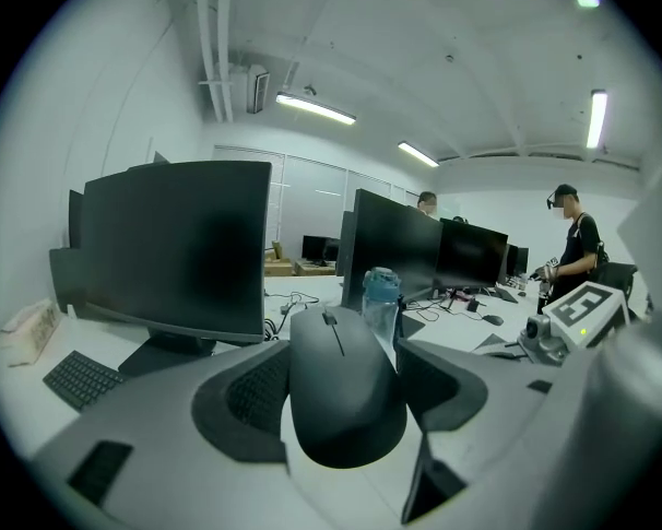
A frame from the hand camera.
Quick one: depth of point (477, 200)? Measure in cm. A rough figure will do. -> Estimated at 275 cm.
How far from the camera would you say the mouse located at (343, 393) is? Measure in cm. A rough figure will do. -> Its depth is about 6 cm.
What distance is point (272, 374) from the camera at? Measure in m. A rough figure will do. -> Approximately 0.07 m.
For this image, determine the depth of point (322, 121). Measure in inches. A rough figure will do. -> Its depth is about 97 in.
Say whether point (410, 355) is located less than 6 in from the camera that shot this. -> yes
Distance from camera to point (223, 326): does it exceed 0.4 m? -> no
